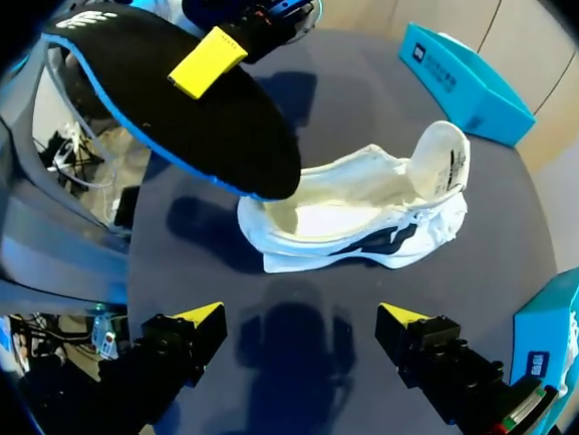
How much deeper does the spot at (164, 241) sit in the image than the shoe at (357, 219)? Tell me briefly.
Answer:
The spot at (164, 241) sits 42 mm further back.
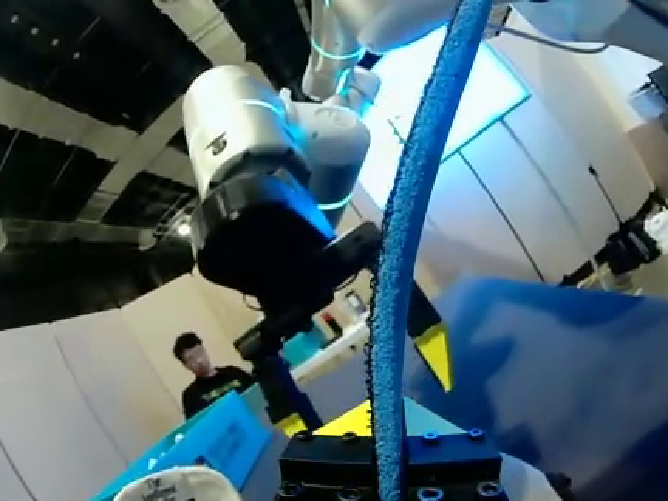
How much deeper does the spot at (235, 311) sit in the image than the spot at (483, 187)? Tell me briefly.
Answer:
The spot at (235, 311) sits 838 mm further back.
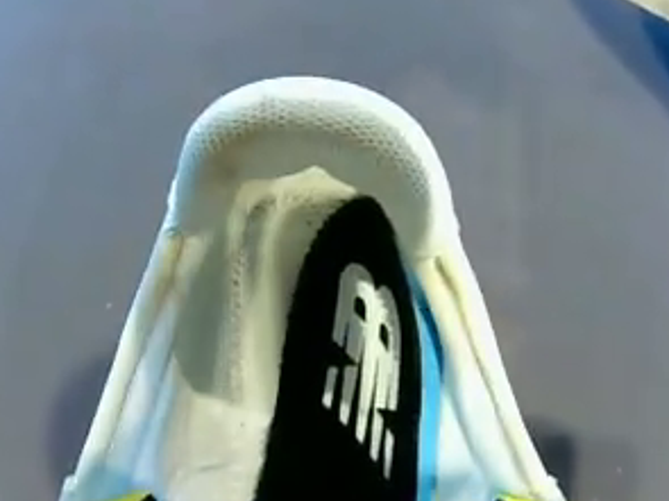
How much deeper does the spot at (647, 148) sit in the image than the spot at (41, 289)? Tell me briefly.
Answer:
The spot at (647, 148) sits 35 mm further back.
